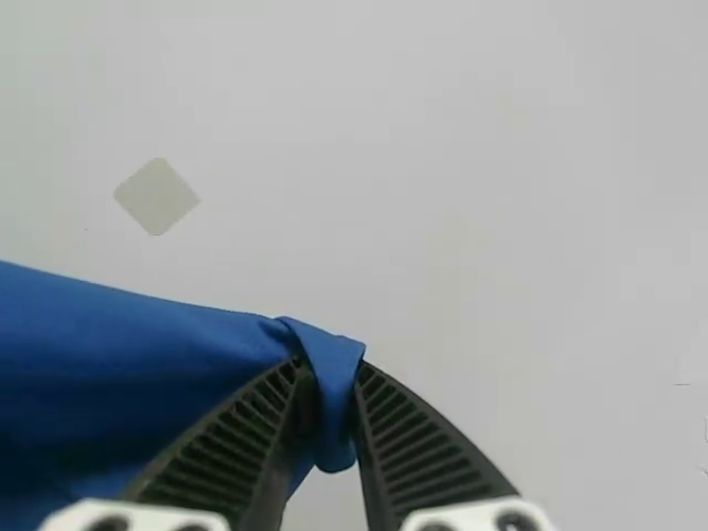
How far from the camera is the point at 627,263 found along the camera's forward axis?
466 mm

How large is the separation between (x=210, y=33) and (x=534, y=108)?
327 millimetres

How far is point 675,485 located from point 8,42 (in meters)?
0.748

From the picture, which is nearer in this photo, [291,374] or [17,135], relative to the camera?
[291,374]

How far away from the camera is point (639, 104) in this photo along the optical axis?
18.74 inches

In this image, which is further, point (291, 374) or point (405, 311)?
point (405, 311)

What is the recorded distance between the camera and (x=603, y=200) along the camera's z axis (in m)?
0.470

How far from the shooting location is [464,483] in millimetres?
84

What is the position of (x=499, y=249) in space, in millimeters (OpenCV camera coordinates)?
(128, -16, 474)

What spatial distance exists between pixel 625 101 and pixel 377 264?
28.3cm

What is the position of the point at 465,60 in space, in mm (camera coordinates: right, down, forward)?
(99, -203, 493)

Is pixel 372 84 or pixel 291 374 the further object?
pixel 372 84

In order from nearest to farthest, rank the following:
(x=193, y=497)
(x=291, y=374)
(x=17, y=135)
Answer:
(x=193, y=497)
(x=291, y=374)
(x=17, y=135)

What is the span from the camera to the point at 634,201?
469mm

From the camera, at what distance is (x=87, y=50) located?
478 mm

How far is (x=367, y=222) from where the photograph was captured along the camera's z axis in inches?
19.29

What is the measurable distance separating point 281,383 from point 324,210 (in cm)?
39.0

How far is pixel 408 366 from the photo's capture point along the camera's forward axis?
486mm

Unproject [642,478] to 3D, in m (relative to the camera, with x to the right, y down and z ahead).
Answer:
(0.265, 0.203, 0.478)

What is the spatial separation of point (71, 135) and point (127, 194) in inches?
2.86

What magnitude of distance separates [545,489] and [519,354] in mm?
136

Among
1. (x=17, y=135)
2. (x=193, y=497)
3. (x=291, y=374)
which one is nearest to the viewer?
(x=193, y=497)

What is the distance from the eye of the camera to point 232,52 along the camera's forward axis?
0.499m
